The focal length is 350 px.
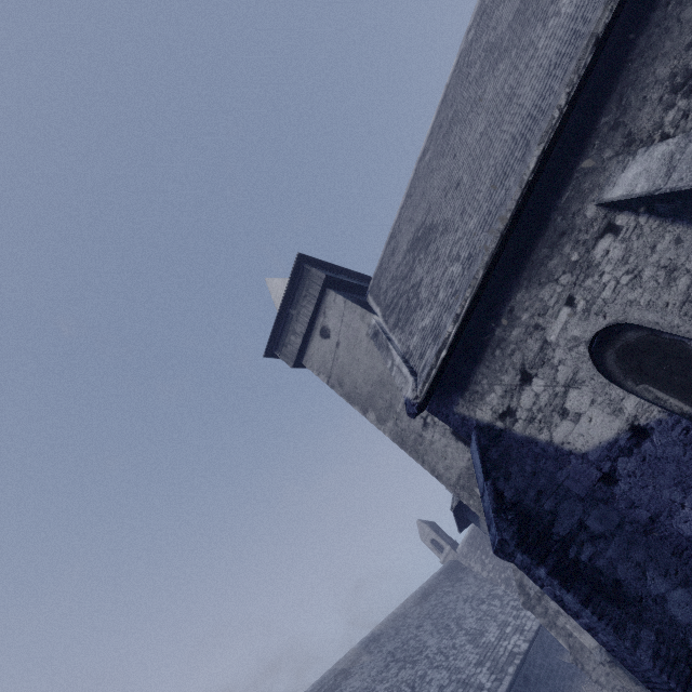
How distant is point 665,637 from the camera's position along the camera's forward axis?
3764 millimetres

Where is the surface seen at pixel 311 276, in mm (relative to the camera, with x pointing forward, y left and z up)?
(12906, 1270, 2601)

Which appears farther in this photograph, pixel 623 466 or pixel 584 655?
pixel 584 655

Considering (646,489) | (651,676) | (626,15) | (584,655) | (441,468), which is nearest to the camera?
(651,676)

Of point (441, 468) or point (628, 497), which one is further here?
point (441, 468)

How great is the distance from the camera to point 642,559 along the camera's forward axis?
429cm

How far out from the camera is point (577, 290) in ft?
16.8

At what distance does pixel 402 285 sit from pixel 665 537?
23.5ft

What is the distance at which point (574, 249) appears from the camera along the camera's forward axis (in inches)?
204

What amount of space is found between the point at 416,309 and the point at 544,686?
19.1 meters

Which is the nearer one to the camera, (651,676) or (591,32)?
(651,676)

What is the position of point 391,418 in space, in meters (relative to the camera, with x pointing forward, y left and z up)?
(10.27, -1.36, -2.17)

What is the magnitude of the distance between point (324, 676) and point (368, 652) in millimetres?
2747

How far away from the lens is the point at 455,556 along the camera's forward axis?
2920 centimetres

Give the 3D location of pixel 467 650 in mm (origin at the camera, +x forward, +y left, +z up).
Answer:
(17625, -6196, -15504)

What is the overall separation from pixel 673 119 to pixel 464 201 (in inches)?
136

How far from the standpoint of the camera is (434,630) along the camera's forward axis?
2002 centimetres

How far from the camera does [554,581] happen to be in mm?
4273

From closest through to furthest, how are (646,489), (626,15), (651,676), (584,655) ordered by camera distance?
(651,676) < (646,489) < (626,15) < (584,655)

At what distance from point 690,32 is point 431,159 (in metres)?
6.64

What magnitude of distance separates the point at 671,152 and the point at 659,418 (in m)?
3.21

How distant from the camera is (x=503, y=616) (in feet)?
64.6

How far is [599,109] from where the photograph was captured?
505cm
